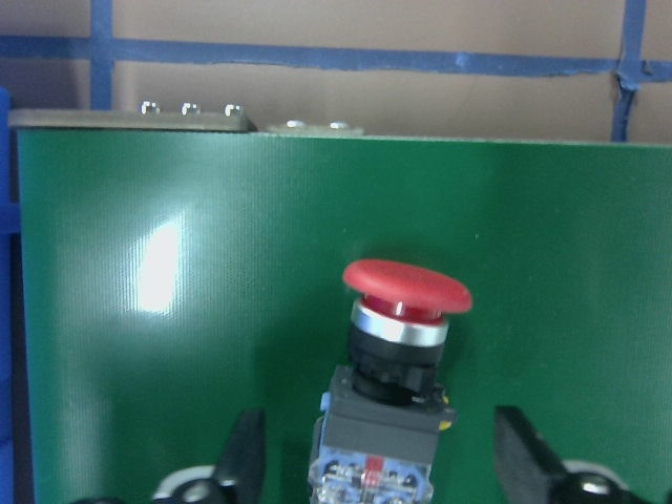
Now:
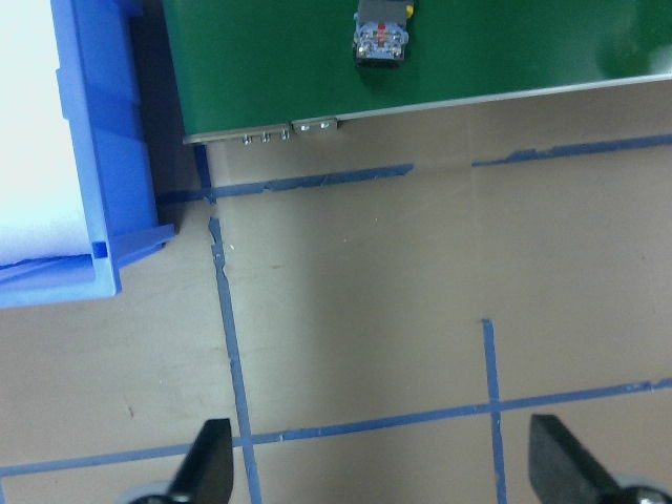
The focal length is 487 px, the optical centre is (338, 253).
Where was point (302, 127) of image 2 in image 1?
out of view
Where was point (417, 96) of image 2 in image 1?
out of view
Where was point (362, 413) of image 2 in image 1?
out of view
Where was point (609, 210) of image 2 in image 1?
out of view
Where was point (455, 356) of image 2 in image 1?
out of view
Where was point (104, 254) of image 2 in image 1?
out of view
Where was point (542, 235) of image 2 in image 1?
out of view
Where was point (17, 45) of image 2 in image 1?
out of view
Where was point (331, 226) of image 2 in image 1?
out of view
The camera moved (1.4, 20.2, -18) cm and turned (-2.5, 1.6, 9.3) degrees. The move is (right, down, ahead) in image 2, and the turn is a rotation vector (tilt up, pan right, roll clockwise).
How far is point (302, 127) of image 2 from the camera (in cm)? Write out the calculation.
Match in image 1: out of view, so can't triangulate
Estimated depth: about 36.6 cm
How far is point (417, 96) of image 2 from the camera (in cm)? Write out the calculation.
Match in image 1: out of view, so can't triangulate
Estimated depth: about 35.9 cm
